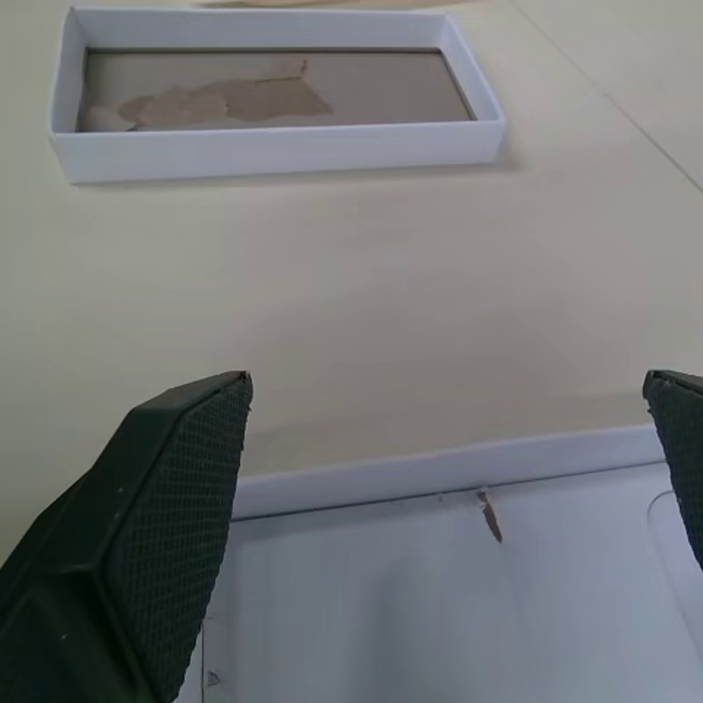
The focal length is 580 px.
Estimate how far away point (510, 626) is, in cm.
13.4
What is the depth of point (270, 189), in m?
0.216
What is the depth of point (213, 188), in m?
0.213
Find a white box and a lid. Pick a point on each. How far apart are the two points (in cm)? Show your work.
White box: pixel (93, 157), depth ≈ 20.3 cm
Lid: pixel (90, 615), depth ≈ 5.7 cm
Offset in the image plane ≈ 12.3 cm
Depth offset = 20.3 - 5.7 = 14.6 cm
Total distance = √(offset in the image plane² + depth offset²) = √(12.3² + 14.6²) = 19.1 cm
